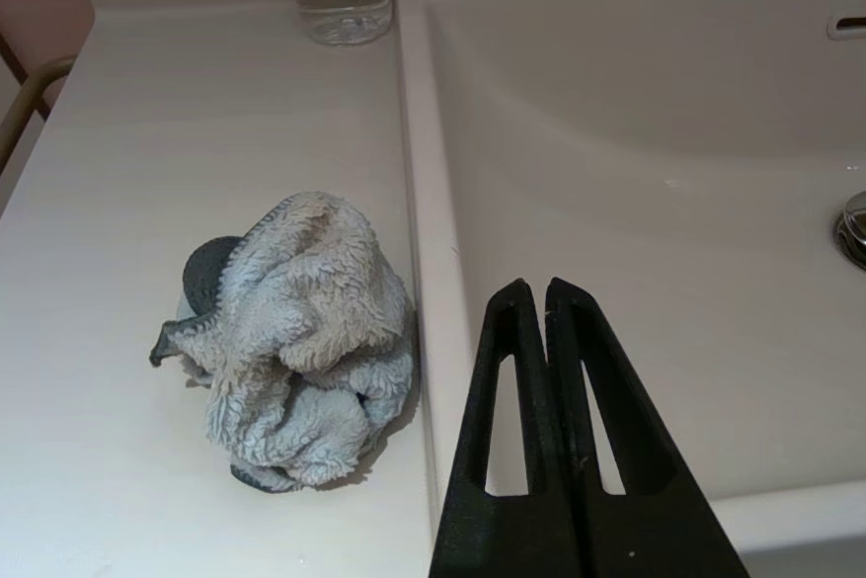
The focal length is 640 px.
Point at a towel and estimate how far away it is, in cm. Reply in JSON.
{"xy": [300, 336], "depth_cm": 20.9}
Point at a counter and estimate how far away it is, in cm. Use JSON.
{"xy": [96, 213], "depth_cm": 36.4}
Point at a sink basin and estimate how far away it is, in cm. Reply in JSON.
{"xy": [739, 363], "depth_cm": 31.0}
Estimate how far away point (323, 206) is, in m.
0.23
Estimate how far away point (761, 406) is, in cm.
29.3
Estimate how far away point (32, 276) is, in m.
0.33
